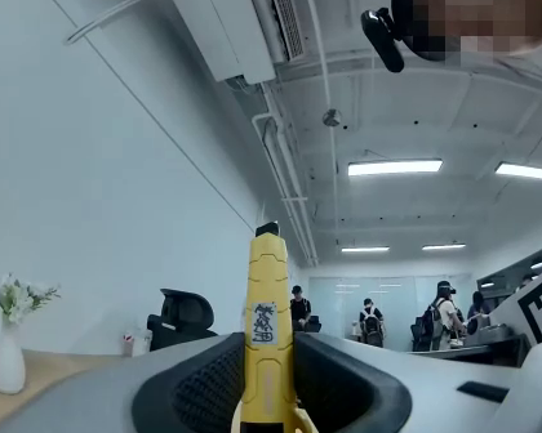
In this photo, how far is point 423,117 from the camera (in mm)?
2236

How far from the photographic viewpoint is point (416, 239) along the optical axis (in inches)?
188.18

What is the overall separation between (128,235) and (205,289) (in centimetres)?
81.9

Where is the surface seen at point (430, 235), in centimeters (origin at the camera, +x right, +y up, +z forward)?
(456.5, -43.8, 467.6)

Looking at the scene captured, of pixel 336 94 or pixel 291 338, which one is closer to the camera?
pixel 291 338

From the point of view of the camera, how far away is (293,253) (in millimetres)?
4647

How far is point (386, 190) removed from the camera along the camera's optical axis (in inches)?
149.23

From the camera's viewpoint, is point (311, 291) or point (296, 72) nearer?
point (296, 72)

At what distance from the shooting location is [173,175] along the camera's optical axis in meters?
1.27

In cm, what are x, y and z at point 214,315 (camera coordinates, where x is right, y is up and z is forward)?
(-50.6, -88.3, 156.8)

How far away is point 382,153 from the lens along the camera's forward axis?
2985 mm

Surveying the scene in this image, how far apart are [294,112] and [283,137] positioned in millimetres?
868

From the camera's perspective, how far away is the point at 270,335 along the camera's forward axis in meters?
0.10

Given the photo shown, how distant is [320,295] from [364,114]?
4.33 m

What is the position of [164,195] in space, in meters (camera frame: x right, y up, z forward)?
(-0.692, 0.150, 1.177)

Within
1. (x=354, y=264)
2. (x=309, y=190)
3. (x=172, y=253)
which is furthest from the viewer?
(x=354, y=264)

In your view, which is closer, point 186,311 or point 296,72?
point 186,311

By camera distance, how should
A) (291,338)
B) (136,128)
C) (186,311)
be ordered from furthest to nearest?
(136,128) > (186,311) > (291,338)

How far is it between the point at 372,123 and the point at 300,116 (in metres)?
1.04

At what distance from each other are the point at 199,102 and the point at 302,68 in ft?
3.82

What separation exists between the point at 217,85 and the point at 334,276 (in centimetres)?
492.8

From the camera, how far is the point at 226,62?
1.38 metres

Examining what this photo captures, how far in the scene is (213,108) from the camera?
181.3 centimetres
